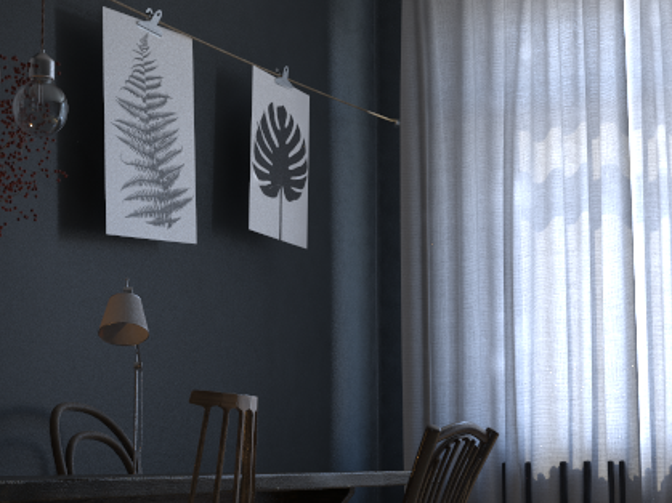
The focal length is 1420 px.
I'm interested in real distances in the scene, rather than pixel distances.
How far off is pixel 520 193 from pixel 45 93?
2.82 m

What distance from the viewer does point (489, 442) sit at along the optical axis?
2.81 metres

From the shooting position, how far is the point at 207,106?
482 centimetres

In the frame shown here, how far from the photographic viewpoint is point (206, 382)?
468 centimetres

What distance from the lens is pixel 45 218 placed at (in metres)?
4.02

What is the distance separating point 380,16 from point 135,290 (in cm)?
215

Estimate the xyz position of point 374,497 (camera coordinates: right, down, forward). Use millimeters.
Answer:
(156, 994, 5721)

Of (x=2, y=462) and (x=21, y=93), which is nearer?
(x=21, y=93)

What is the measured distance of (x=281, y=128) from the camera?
5.03 meters

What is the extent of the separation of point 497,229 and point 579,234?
33cm

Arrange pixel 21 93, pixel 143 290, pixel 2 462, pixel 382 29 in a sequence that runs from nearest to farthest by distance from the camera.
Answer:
pixel 21 93
pixel 2 462
pixel 143 290
pixel 382 29

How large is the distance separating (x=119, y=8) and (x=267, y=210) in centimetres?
88

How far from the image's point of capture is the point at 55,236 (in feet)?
13.3

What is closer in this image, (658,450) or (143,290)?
(143,290)

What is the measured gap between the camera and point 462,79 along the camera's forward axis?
223 inches

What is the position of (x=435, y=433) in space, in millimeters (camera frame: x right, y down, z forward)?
(179, 328, 2545)

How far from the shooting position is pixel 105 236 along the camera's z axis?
168 inches

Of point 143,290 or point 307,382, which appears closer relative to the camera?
point 143,290

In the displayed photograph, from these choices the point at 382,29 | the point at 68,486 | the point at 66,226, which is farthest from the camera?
the point at 382,29

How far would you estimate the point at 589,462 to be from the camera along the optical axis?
5213mm

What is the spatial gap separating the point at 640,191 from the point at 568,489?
1147mm

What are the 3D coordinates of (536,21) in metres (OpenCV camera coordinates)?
(0.78, -0.89, 5.50)

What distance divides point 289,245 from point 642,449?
4.89 feet
